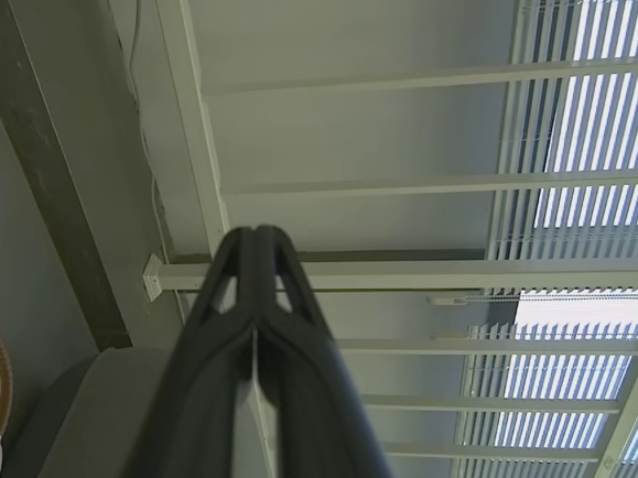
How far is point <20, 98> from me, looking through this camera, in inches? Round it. 27 in
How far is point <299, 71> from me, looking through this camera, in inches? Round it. 41 in
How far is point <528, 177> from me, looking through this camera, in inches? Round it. 39 in
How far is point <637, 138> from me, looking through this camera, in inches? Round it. 39 in
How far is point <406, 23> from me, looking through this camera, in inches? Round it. 39 in
